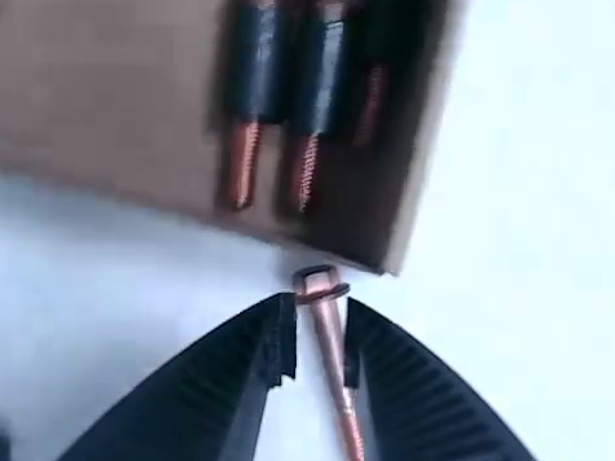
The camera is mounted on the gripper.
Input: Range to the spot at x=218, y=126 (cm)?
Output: 19.9 centimetres
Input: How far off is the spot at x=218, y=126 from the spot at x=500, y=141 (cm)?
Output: 9.5 centimetres
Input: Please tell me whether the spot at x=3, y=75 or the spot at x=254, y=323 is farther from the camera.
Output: the spot at x=3, y=75
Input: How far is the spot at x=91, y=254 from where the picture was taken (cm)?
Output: 20.5 centimetres
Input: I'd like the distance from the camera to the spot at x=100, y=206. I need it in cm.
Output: 20.5 centimetres
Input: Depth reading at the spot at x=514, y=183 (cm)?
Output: 19.1 centimetres
